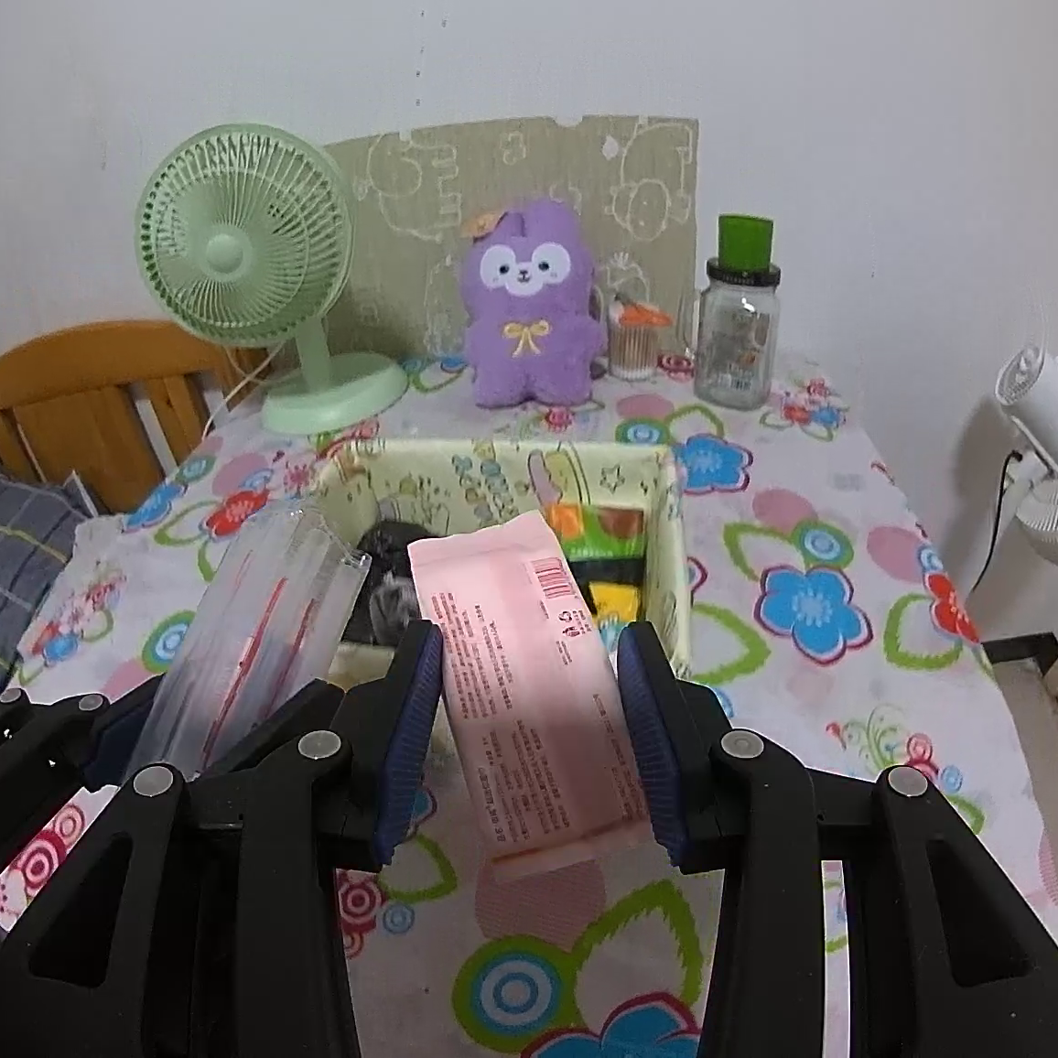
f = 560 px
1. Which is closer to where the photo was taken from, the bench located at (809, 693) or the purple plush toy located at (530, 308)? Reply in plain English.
Between the bench located at (809, 693) and the purple plush toy located at (530, 308), the one closer to the camera is the bench.
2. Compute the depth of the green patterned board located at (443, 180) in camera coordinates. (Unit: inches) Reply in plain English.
The camera is separated from the green patterned board located at (443, 180) by 22.0 inches.
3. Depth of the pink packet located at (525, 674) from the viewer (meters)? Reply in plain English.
The estimated depth of the pink packet located at (525, 674) from the camera is 0.118 meters.
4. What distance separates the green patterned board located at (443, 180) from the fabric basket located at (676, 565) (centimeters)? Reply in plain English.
A straight line from the green patterned board located at (443, 180) to the fabric basket located at (676, 565) would be 52.8 centimeters long.
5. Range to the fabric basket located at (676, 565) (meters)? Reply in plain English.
The fabric basket located at (676, 565) appears at a camera distance of 0.230 meters.
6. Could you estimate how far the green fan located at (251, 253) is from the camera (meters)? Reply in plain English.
The green fan located at (251, 253) appears at a camera distance of 0.400 meters.
